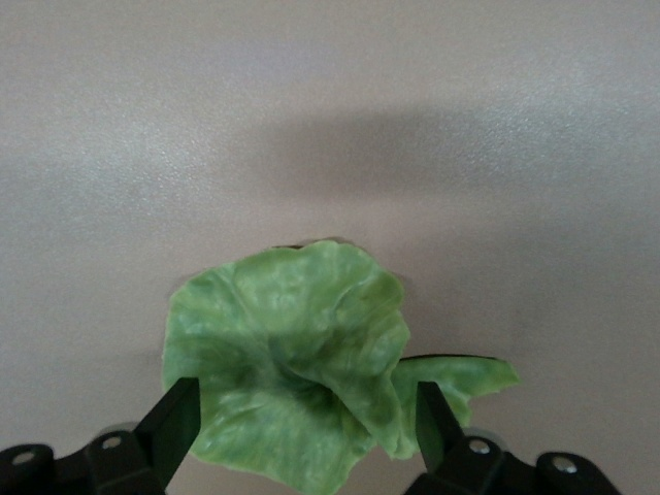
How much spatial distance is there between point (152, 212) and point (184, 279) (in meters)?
0.030

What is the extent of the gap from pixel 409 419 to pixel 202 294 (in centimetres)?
9.6

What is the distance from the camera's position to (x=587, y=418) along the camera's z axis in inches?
7.47

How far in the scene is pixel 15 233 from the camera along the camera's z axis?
15.7 centimetres

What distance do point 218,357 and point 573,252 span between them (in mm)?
155

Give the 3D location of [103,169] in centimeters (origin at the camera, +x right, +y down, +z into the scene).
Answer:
(-8.9, -3.2, 15.3)

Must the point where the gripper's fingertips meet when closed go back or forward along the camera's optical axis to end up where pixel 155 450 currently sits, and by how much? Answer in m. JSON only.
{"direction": "back", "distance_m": 0.048}

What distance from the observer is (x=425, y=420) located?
0.135 m

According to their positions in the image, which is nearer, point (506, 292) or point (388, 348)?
point (388, 348)

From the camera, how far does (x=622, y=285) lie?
176 millimetres

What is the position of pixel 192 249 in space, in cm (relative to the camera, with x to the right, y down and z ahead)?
(-5.7, -0.1, 16.2)

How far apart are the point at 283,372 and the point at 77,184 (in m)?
0.108

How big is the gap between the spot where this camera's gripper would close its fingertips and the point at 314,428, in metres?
0.010

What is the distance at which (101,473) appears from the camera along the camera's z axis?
0.300ft

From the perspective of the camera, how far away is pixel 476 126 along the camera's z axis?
158mm

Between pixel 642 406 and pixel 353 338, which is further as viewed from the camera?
pixel 642 406

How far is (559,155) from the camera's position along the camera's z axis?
0.531ft

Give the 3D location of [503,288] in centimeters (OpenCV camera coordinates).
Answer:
(7.4, 1.6, 17.3)

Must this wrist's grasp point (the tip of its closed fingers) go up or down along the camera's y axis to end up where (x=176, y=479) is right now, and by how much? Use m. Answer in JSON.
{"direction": "down", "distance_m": 0.043}

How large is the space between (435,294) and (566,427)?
97 millimetres

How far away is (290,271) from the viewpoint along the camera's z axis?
0.151 metres

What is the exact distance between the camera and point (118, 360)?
6.71 inches

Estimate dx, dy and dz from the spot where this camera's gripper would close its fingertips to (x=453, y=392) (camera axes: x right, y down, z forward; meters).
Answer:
(0.063, -0.001, 0.009)

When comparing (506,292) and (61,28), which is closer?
(61,28)

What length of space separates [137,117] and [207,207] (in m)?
0.042
